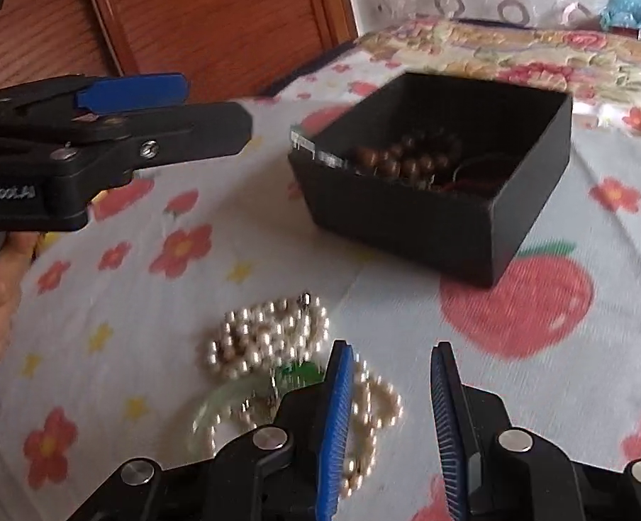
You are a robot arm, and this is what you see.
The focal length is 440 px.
Measured from the camera, point [86, 93] is 7 inches away.
Between point [375, 342] and point [498, 95], the more distant from the lens is point [498, 95].
Point [405, 10] lies at roughly 78 inches from the camera.
The depth of point [236, 184] is 14 inches.
